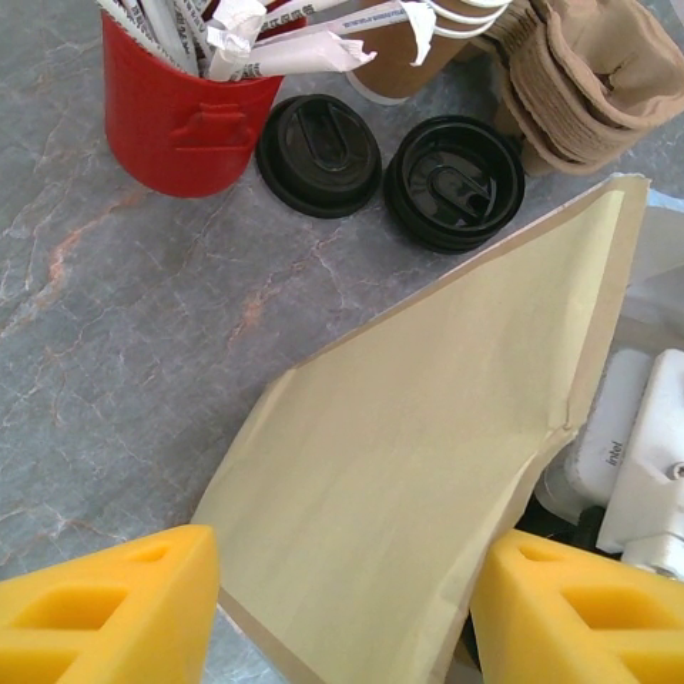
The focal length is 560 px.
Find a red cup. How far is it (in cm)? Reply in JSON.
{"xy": [181, 131], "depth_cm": 27.4}
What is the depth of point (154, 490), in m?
0.308
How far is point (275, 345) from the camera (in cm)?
35.1
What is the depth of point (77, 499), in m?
0.294
